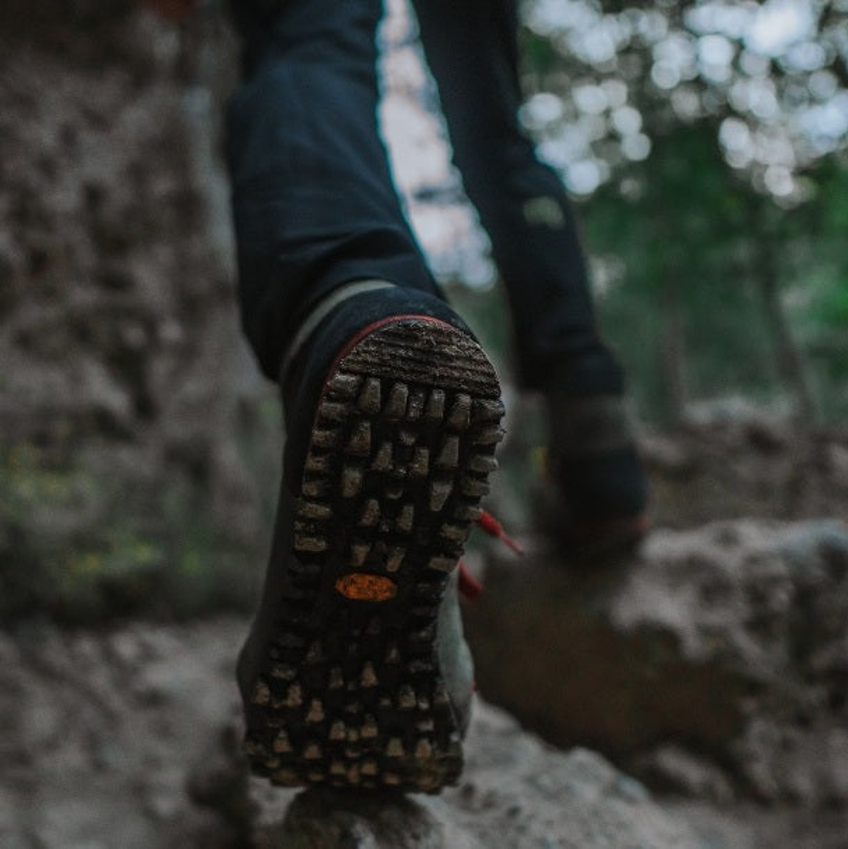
What's the camera depth reading for the hiking boot at pixel (372, 551)?
A: 60.7 centimeters
B: 40.9 centimeters
A: 60.7 centimeters

Compute the depth of the yellow vibram logo at pixel (366, 588) in camera coordinates.
A: 136.2 centimeters
B: 61.7 centimeters
C: 91.7 centimeters
B: 61.7 centimeters

Estimate how far from the lens the surface at (302, 599) is.
A: 111.0 centimeters
B: 62.2 centimeters
B: 62.2 centimeters

Estimate how far from the lens the surface at (272, 674) is.
A: 137.9 centimeters
B: 63.6 centimeters
B: 63.6 centimeters

Need depth of the surface at (417, 608) from the camera.
A: 63.3 centimeters
B: 31.3 centimeters
A: 63.3 centimeters

